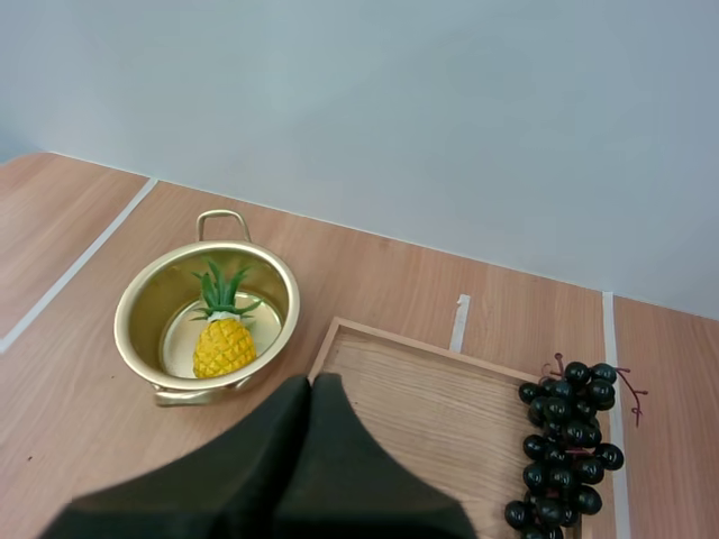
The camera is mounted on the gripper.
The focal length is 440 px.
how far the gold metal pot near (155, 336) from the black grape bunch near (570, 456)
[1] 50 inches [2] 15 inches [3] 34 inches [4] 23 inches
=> [2]
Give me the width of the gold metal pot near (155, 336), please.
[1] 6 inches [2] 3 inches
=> [1]
